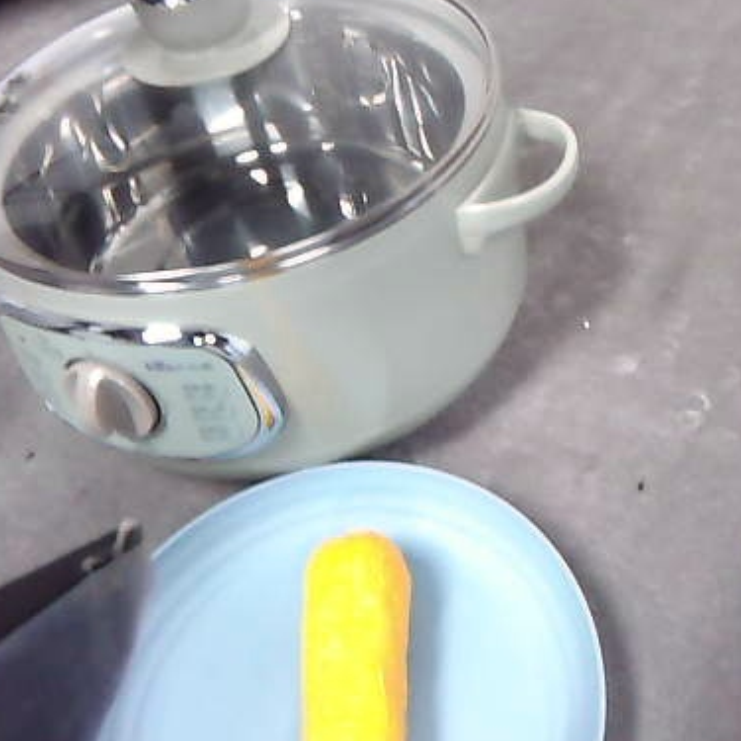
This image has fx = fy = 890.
- If you push the lid @ (236, 123) toward the centre of the photo, on which side of it are you, left or right?
- Left
- Is there more horizontal room between the lid @ (236, 123) and the right edge of the photo than between it and the left edge?
- Yes
